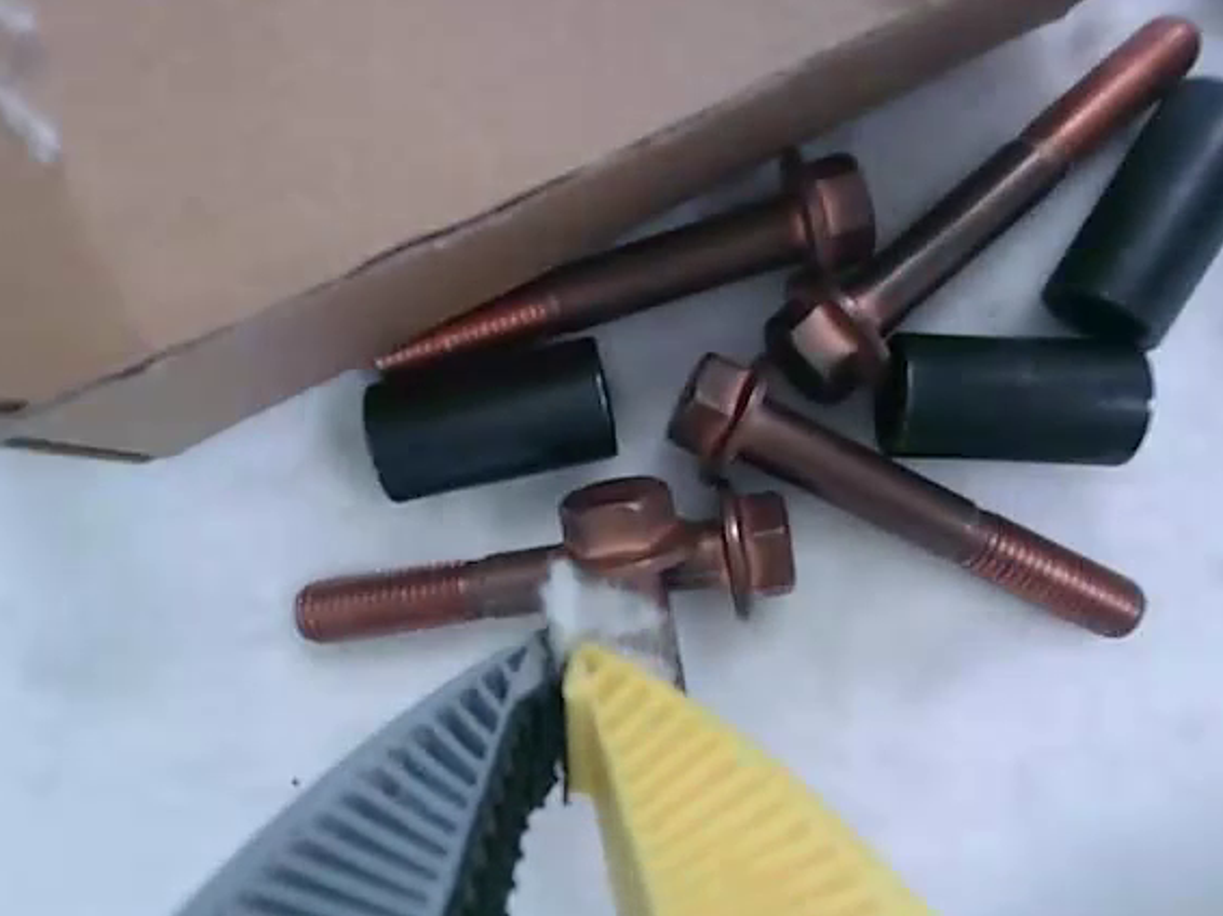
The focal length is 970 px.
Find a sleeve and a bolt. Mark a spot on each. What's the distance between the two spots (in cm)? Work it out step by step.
Sleeve: pixel (491, 415), depth ≈ 14.6 cm
Bolt: pixel (616, 530), depth ≈ 14.3 cm
Gap across the image ≈ 2.5 cm
Depth gap = 14.6 - 14.3 = 0.3 cm
Straight-line distance = sqrt(gap across the image^2 + depth gap^2) = sqrt(2.5^2 + 0.3^2) = 2.5 cm
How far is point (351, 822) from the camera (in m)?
0.096
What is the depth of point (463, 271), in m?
0.134
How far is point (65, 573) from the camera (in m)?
0.165
